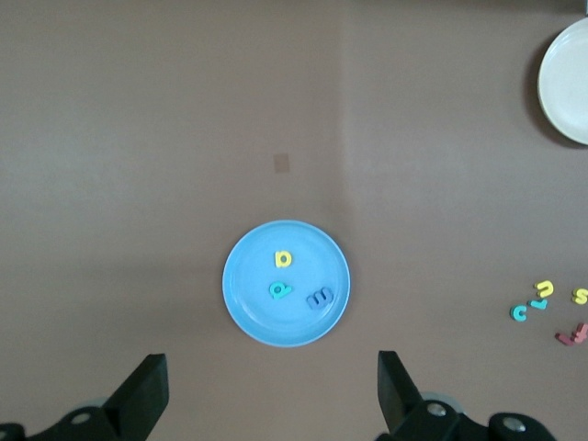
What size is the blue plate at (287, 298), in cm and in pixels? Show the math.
Physical size ≈ 19.8 cm
Edge pixels: (222, 283), (349, 283)
Apparent size = 349 - 222 = 127 px
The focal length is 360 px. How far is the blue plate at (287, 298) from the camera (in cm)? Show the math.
Distance = focal length × physical size / apparent size = 360 × 19.8 / 127 = 56.1 cm
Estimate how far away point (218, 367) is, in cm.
58.1
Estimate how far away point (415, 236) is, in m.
0.574
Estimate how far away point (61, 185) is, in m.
0.564
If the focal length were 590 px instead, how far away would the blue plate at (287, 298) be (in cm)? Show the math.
Distance = focal length × physical size / apparent size = 590 × 19.8 / 127 = 92.0 cm
